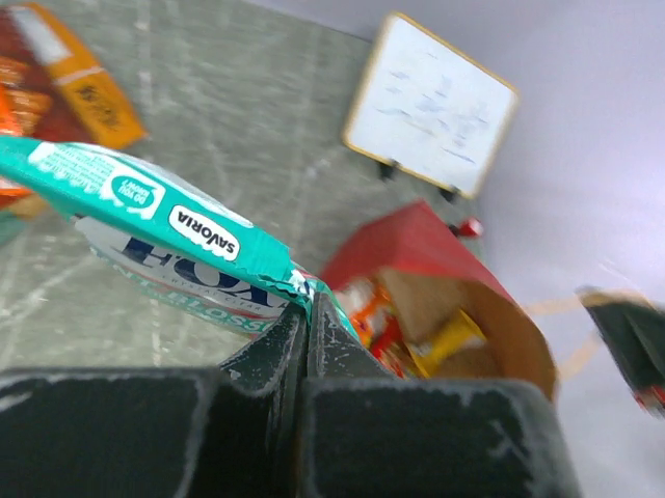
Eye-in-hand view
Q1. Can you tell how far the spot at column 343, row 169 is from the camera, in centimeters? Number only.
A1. 65.4

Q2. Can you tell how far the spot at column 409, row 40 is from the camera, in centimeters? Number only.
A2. 61.7

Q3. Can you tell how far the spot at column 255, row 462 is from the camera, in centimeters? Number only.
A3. 5.7

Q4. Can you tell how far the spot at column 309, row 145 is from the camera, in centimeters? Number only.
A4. 62.8

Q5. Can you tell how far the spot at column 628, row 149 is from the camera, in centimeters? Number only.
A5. 62.9

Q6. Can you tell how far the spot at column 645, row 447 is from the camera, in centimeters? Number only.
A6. 60.9

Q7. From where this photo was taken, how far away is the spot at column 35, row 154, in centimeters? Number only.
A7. 10.5

